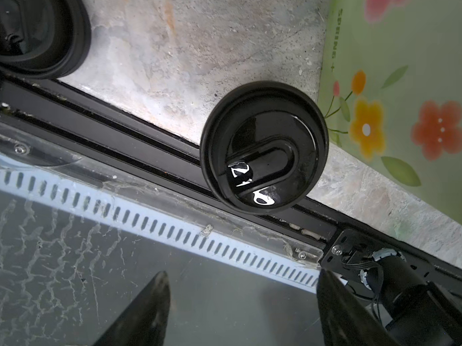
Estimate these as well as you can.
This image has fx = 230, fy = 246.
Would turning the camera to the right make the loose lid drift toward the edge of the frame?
yes
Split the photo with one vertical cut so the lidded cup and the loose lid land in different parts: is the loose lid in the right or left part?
left
